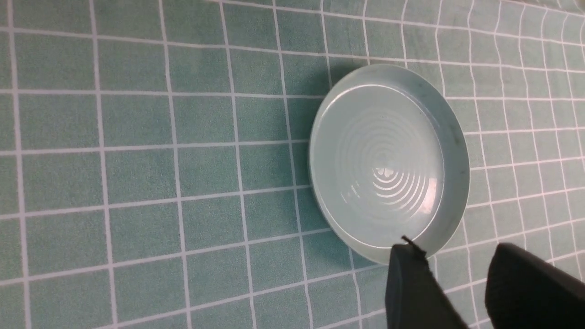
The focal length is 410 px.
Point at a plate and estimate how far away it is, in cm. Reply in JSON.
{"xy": [389, 158], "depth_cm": 39.6}
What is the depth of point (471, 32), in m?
0.500
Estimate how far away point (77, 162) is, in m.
0.279
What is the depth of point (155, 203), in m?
0.299
